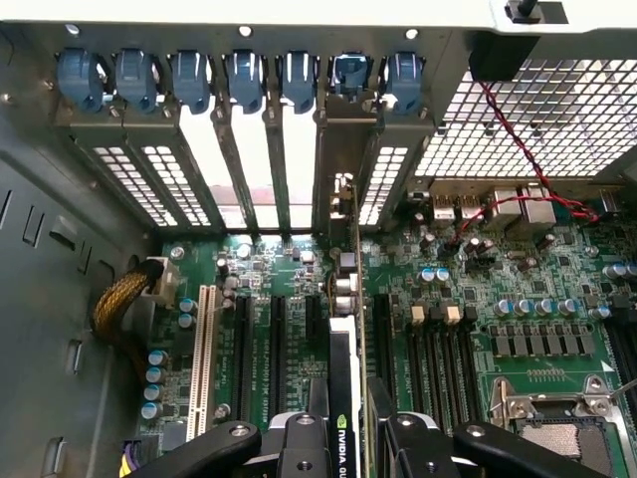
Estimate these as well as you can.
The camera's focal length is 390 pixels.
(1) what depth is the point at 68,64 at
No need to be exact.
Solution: 14 cm
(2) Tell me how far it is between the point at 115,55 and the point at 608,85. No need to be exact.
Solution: 20 cm
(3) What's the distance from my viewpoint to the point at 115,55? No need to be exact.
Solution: 14 cm
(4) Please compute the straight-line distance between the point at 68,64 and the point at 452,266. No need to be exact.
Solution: 22 cm
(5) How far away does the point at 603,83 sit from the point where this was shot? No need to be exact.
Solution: 16 cm
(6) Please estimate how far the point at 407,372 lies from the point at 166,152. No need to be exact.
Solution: 17 cm
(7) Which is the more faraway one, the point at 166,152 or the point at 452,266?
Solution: the point at 452,266
